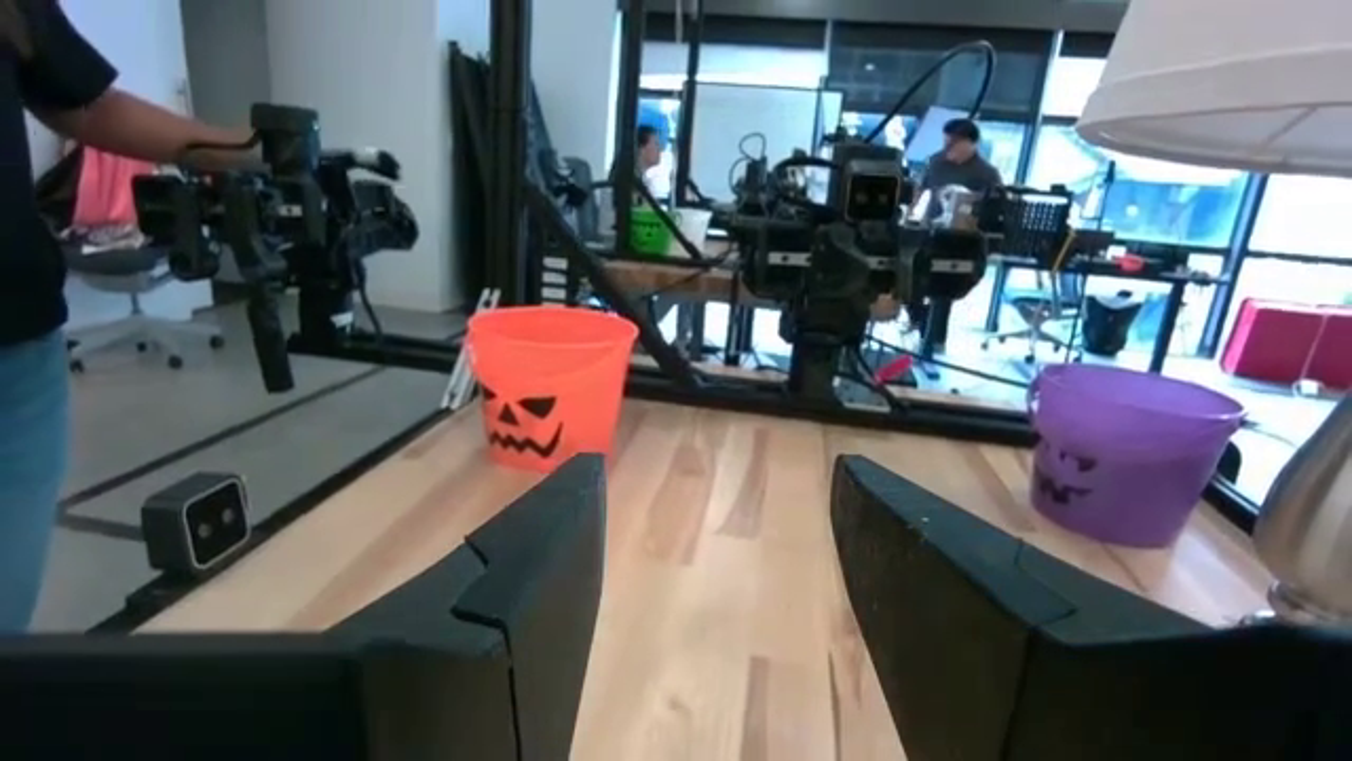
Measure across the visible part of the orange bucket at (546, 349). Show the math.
Real size ≈ 11.6 cm
Opposite edges: (482, 388), (622, 388)
Size in pixels = 622 - 482 = 140 px
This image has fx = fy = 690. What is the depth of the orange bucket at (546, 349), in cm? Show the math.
Distance = focal length * real size / size in pixels = 690 * 11.6 / 140 = 57.2 cm
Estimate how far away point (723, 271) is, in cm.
190.6
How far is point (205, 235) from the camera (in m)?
0.68
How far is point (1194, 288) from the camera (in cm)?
419.4
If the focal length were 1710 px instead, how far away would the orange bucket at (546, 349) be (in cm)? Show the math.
Distance = focal length * real size / size in pixels = 1710 * 11.6 / 140 = 141.7 cm
